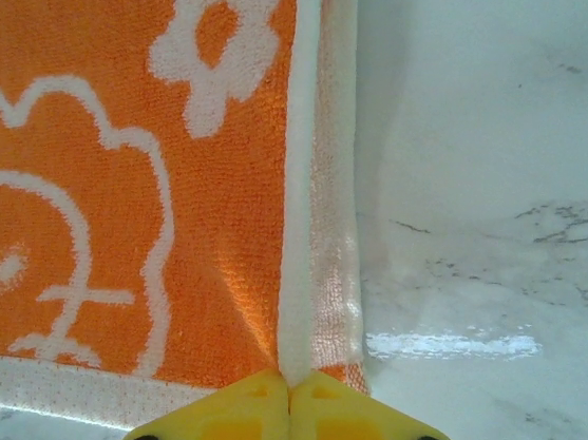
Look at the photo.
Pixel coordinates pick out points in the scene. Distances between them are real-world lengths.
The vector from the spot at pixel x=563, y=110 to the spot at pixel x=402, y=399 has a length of 0.096 meters.
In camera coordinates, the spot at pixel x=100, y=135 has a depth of 0.132 meters.
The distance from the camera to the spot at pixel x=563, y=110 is 0.104 meters.
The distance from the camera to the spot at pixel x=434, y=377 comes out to 0.129 meters.
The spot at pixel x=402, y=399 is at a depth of 0.134 meters.
